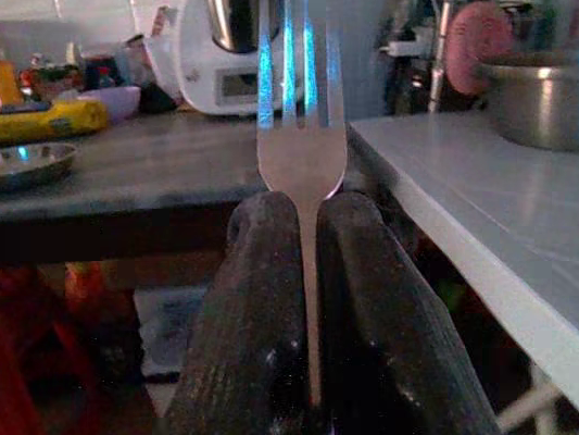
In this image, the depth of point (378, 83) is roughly 43 in.
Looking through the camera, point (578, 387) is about 9 in away.
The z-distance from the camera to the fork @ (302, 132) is 5 in.
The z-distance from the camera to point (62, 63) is 40 in.
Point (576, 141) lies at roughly 21 in from the camera.
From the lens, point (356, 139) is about 28 in away.
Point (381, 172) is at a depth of 23 in.
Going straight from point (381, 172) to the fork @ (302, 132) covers 19 in.
